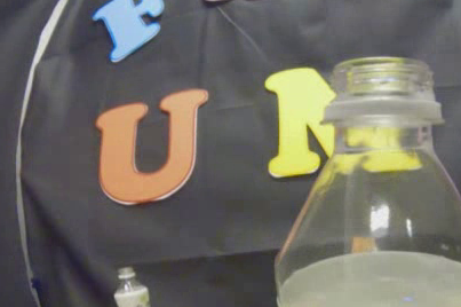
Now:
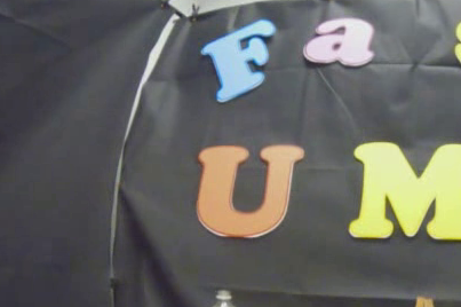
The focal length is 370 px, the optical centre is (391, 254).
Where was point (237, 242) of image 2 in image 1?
[146, 207]
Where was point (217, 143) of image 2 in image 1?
[114, 105]
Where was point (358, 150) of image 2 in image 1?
[269, 81]
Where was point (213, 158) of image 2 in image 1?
[111, 121]
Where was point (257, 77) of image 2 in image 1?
[153, 28]
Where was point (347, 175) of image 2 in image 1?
[259, 110]
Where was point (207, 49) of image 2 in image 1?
[99, 14]
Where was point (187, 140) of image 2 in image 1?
[82, 110]
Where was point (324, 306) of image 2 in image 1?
[252, 265]
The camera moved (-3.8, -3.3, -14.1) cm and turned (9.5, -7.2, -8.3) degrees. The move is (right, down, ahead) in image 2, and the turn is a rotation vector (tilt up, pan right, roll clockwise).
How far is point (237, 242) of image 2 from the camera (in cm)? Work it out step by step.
Match in image 1: (146, 207)
Lens distortion: too large to triangulate
Estimated depth ≈ 88.6 cm
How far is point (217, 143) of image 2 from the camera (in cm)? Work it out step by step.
Match in image 1: (114, 105)
Lens distortion: too large to triangulate
Estimated depth ≈ 92.4 cm
